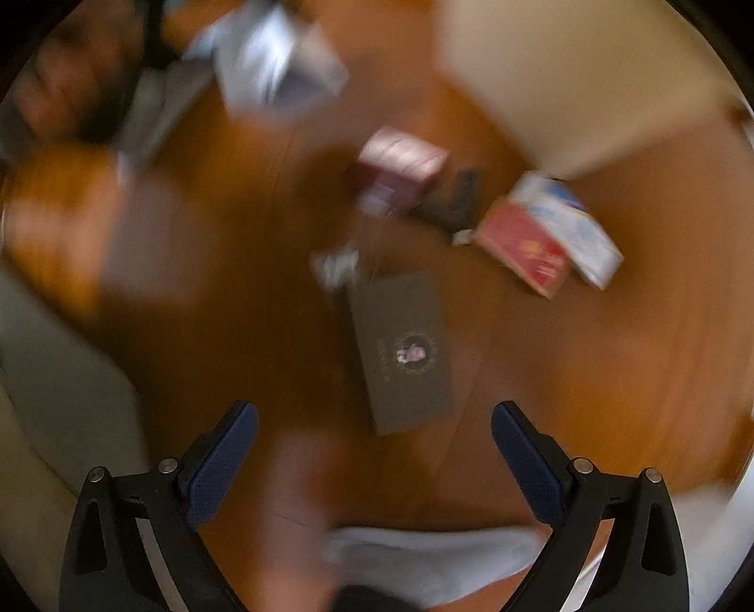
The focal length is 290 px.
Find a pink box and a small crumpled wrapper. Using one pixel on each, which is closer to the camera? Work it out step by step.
Pink box: at (401, 163), depth ~ 22.3 cm
Small crumpled wrapper: at (337, 266), depth ~ 27.6 cm
Comparison: 22.3 < 27.6
Answer: pink box
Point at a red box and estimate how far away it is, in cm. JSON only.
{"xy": [523, 245], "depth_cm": 24.0}
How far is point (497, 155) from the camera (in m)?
0.24
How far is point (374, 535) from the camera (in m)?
0.28
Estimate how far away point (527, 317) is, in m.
0.26
